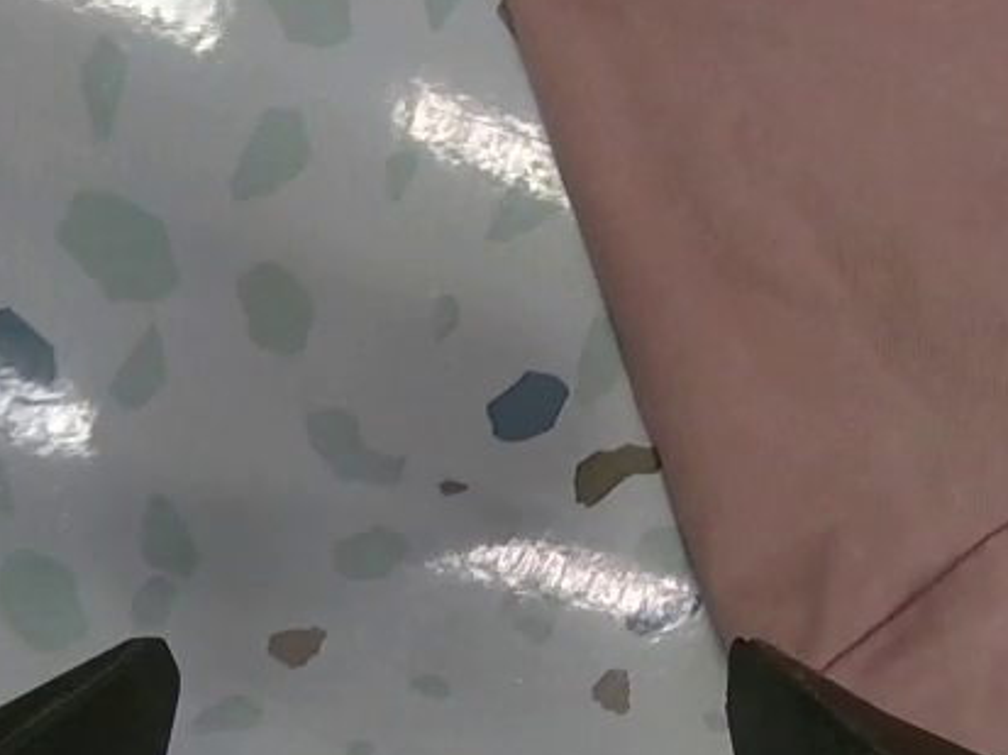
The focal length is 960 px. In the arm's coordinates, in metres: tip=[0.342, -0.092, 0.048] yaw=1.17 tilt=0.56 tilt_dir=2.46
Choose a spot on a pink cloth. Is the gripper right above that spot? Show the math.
Pink cloth: at (914, 177)
Where the gripper would land: (420, 569)
Error right in the picture ≈ 0.093 m
Error up in the picture ≈ 0.073 m
Picture right, in the arm's axes = (cos(yaw), sin(yaw)) = (cos(1.17), sin(1.17)) = (0.390, 0.921)
Picture up, in the arm's axes = (-sin(yaw), cos(yaw)) = (-0.921, 0.390)
Move = error right × picture right + error up × picture up = 0.093 × (0.390, 0.921) + 0.073 × (-0.921, 0.390) = (-0.031, 0.114) m
New position = tip + move = (0.342, -0.092) + (-0.031, 0.114) = (0.311, 0.022) m
Distance to move = √((-0.031)² + 0.114²) = 0.118 m
Lined up (within 0.02 m)? 0.118 ≥ 0.02, so no
